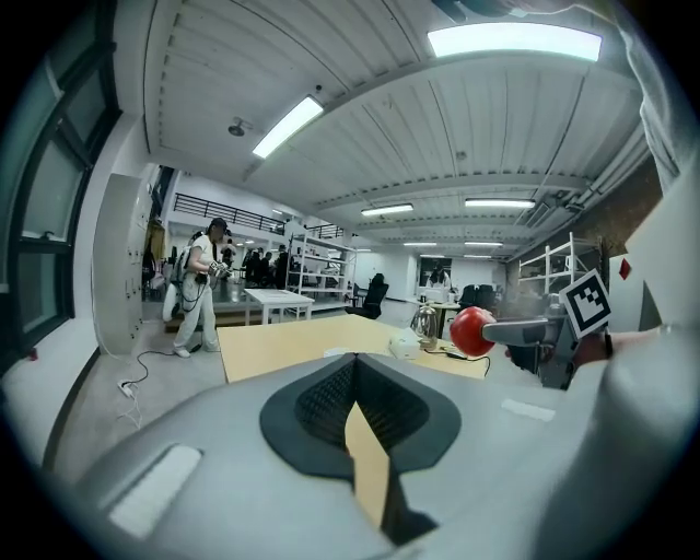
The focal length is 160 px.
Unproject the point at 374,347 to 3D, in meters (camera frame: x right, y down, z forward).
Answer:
(0.107, 0.342, 0.739)

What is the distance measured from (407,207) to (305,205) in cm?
243.4

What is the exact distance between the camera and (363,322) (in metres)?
1.175

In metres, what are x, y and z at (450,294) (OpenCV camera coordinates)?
(1.639, 0.326, 2.510)

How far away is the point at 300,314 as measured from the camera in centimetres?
362.6

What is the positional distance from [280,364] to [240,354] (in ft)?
0.528

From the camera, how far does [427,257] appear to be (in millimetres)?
5369

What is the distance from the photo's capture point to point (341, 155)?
2161 mm

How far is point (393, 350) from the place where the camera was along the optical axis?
68.4cm

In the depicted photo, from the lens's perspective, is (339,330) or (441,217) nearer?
(339,330)

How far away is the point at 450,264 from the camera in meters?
5.075

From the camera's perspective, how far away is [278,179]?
290.0 centimetres

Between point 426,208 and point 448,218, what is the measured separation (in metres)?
0.853

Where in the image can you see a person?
(203, 287)

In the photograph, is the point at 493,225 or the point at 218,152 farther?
the point at 493,225

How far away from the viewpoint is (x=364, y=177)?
2722mm

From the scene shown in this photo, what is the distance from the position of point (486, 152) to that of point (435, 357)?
256.1 centimetres

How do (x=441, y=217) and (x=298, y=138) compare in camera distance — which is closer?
(x=298, y=138)

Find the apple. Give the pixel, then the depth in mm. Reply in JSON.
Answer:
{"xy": [473, 331], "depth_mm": 209}
